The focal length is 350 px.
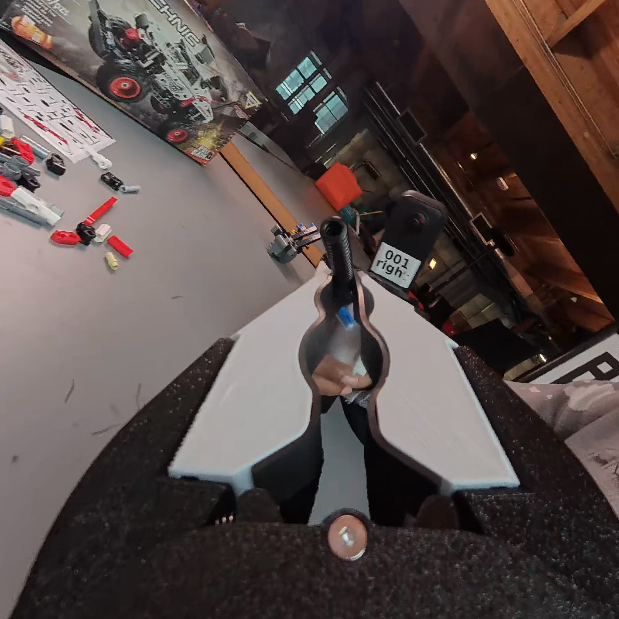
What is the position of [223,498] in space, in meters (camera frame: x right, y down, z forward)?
(-0.014, 0.033, 0.062)

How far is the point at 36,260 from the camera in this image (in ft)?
0.680

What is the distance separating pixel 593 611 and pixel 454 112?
5.783 m

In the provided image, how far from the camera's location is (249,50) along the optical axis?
10.468ft

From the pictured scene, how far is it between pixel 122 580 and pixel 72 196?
286 millimetres

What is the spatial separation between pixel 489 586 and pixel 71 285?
0.237m

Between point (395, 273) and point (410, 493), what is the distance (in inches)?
10.62

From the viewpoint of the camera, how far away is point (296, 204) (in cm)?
91.4

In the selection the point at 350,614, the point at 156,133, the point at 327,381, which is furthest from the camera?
the point at 156,133

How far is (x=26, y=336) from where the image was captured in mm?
174

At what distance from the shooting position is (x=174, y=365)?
235 millimetres

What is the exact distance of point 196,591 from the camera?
4.8 cm

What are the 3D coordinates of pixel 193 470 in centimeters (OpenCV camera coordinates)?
(-2.1, 3.0, 6.7)

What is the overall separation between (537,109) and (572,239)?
140.1cm

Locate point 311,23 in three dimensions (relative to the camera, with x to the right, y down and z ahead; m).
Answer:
(0.058, -3.480, 4.312)

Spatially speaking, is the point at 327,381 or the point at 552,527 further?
the point at 327,381

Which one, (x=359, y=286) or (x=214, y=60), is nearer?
(x=359, y=286)

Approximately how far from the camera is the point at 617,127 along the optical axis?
3.198 meters

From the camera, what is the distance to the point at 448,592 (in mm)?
44

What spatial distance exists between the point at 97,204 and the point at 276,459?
11.40 inches

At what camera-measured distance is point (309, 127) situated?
492.1 centimetres

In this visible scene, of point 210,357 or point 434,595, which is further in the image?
point 210,357

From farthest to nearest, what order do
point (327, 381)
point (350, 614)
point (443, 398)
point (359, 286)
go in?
point (327, 381) → point (359, 286) → point (443, 398) → point (350, 614)
